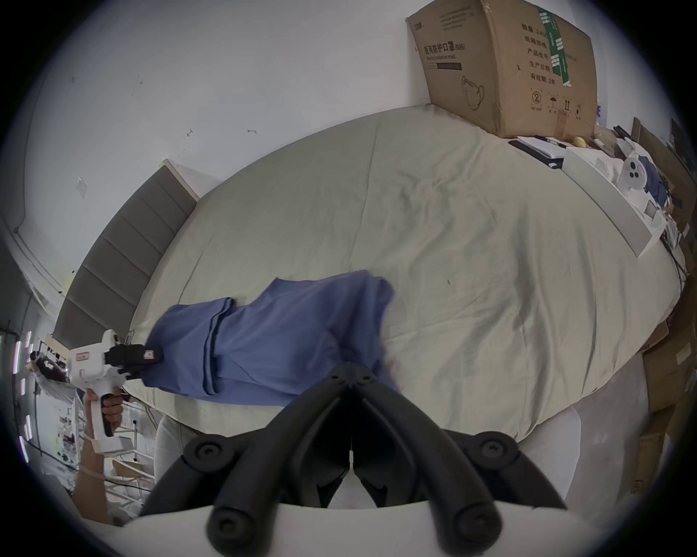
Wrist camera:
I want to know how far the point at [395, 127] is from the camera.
About 58.9 cm.

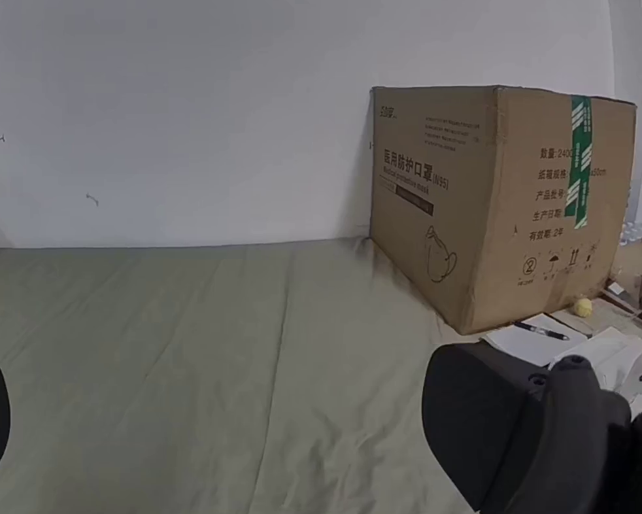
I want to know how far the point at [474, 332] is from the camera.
About 78.9 cm.

